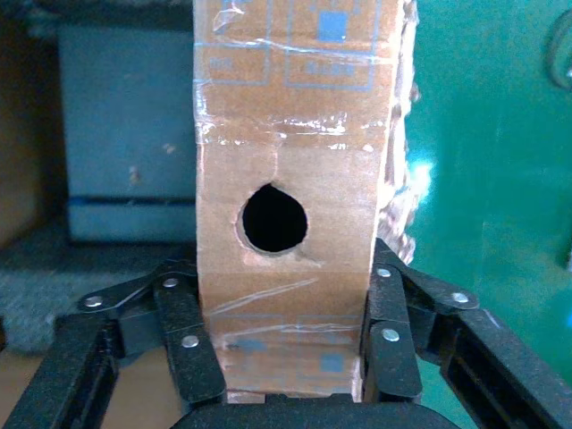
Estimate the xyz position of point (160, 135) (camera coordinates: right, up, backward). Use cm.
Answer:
(-12.2, 7.7, -37.1)

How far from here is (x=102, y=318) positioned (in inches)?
3.82

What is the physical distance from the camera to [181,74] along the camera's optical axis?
362 millimetres

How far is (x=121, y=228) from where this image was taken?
0.369 meters

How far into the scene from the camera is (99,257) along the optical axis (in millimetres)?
348

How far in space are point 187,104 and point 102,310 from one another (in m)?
0.304

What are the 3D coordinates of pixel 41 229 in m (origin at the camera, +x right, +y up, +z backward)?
(-0.254, -0.015, -0.388)

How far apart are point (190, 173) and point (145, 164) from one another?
45mm

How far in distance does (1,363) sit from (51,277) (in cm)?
10.2

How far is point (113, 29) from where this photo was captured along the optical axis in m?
0.343

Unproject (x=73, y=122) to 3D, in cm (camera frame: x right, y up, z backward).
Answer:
(-20.0, 8.6, -35.4)

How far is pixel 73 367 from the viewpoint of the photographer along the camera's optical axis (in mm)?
81

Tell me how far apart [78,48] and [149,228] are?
176 mm

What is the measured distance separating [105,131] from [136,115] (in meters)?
0.033

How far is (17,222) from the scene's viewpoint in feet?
1.199

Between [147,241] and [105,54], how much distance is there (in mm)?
178

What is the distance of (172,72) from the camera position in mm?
360

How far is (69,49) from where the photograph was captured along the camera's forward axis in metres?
0.341
